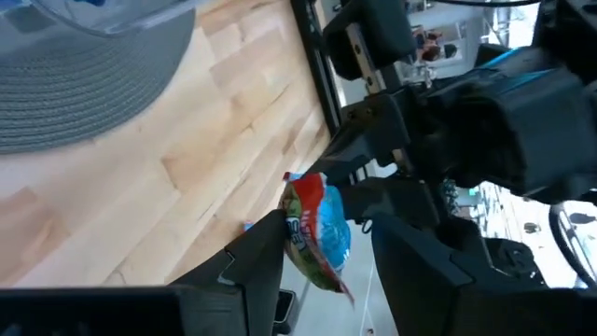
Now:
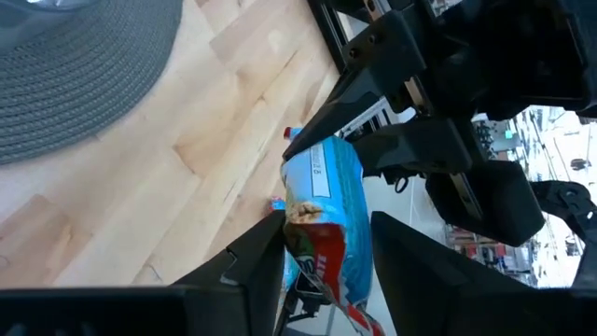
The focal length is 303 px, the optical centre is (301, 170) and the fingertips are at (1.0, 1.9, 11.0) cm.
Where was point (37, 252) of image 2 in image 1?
[15, 243]
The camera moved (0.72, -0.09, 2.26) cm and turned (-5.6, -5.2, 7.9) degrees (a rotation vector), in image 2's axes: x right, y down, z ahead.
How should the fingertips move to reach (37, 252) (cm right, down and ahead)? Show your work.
Same point in image 1: (15, 243)
Lens distortion: small
With the camera's turn undone = (15, 243) rotated by (5.6, 5.2, -7.9) degrees = (78, 241)
Shift in x = 78 − 37 = 41 px
Pixels from centre = 78 − 301 = -223 px
Depth = (focal length × move right − pixels from centre × move ahead) / shift = (303 × 0.72 − (-223) × 2.26) / 41 = (218.16 − (-503.98)) / 41 = 722.14 / 41 = 17.6 cm
Right of the camera ≈ -15.5 cm
Down from the camera ≈ 4.8 cm
From the fingertips = (right, down, depth) − fingertips = (-15.5, 4.8, 17.6) − (1.0, 1.9, 11.0) = (-16.5, 2.9, 6.6) cm
Between the fingers? no
